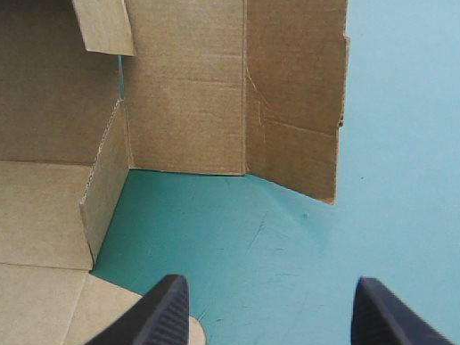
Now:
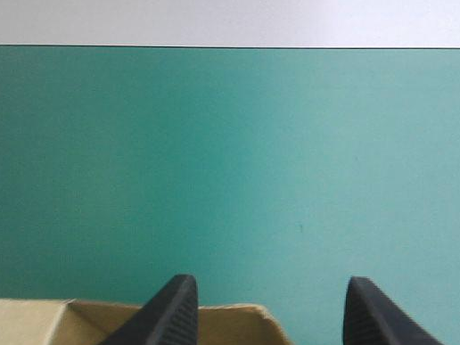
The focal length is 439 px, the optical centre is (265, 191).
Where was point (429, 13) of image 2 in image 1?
out of view
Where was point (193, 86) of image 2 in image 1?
out of view
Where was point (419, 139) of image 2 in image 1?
[409, 26]
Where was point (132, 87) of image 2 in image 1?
out of view
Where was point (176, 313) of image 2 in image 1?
on the gripper
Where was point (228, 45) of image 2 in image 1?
out of view
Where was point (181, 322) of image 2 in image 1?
on the gripper
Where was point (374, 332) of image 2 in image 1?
on the gripper
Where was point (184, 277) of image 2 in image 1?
on the gripper
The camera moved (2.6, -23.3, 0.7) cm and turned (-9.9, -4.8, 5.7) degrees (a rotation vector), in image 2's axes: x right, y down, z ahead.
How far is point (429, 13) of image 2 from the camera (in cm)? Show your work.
In image 1: out of view, so can't triangulate
Estimated depth: about 50.1 cm
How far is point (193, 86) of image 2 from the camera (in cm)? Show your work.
In image 1: out of view, so can't triangulate
Estimated depth: about 51.2 cm
